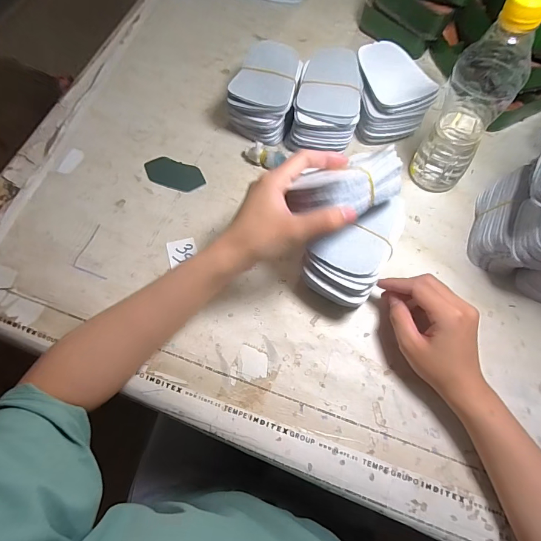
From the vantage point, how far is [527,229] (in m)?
0.334

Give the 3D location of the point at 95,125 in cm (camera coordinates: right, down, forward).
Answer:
(-22.6, -18.4, 47.4)

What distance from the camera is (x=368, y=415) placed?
0.332 meters

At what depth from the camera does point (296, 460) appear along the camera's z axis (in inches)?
12.47

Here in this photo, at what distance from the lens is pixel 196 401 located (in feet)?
1.112

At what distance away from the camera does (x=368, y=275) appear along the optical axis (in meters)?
0.325

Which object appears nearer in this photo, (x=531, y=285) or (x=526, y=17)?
(x=526, y=17)

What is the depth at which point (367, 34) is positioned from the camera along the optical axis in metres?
0.546

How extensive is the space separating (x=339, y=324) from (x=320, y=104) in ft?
0.832

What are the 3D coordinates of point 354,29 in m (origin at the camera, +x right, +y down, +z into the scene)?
(0.121, -0.343, 0.554)

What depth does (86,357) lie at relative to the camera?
0.304 m

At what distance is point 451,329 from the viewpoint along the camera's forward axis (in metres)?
0.302

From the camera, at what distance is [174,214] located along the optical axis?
0.426 m

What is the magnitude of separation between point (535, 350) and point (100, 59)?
25.58 inches

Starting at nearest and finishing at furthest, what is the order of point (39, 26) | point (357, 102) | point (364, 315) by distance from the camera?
point (364, 315), point (357, 102), point (39, 26)

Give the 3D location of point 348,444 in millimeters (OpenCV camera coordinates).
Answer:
(75, 167, 321)

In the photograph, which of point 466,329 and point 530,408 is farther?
point 530,408

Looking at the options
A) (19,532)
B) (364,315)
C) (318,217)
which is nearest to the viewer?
(19,532)

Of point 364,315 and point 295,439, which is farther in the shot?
point 364,315

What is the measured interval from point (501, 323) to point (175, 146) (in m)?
0.430

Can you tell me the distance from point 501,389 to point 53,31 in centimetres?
227.2

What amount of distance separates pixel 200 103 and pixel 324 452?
1.485 ft

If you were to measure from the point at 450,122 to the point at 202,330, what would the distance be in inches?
13.59
